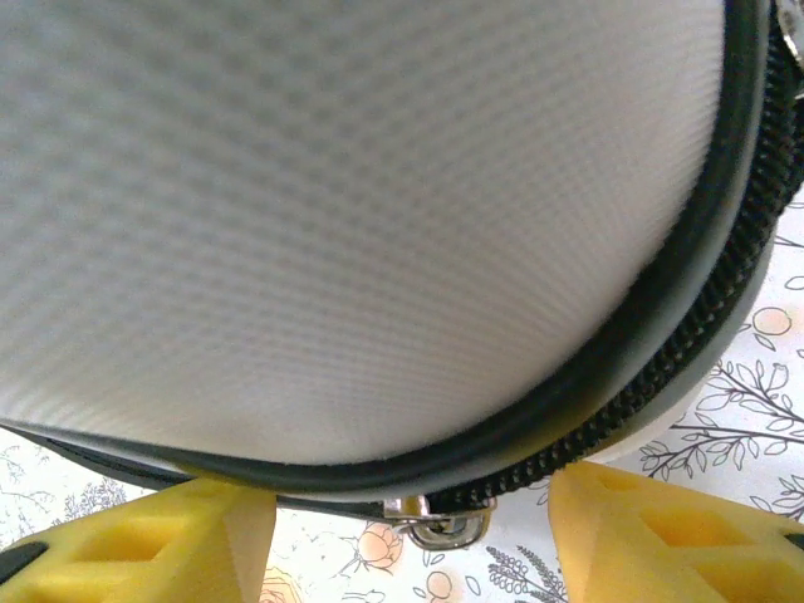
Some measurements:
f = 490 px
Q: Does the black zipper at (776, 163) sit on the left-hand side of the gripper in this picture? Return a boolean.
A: False
